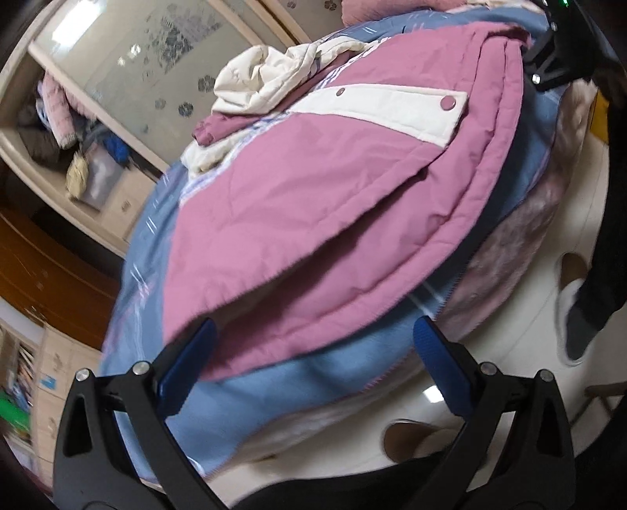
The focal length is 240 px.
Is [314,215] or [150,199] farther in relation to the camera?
[150,199]

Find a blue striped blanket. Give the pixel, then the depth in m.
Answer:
[251,396], 0.158 m

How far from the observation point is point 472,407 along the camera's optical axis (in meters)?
0.052

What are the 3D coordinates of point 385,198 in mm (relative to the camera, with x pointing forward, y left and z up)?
(155, -48, 34)

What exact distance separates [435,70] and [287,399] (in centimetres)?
35.0

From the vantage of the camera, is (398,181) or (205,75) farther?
(205,75)

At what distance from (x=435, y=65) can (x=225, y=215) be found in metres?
0.289

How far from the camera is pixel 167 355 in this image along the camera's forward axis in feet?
0.235

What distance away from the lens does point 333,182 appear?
6.61 inches

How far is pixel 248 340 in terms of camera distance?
0.551 feet

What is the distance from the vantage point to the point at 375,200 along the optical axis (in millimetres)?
148

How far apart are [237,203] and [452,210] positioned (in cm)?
18.5

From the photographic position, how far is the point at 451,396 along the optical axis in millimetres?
66

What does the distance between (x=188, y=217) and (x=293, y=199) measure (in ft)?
0.614

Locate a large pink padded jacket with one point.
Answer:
(314, 220)

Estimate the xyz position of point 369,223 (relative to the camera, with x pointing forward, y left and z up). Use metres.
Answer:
(0.156, -0.036, 0.017)

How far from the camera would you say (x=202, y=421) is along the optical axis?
0.163 metres

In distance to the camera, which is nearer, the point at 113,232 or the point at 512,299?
the point at 512,299

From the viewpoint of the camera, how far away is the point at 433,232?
14.2 centimetres
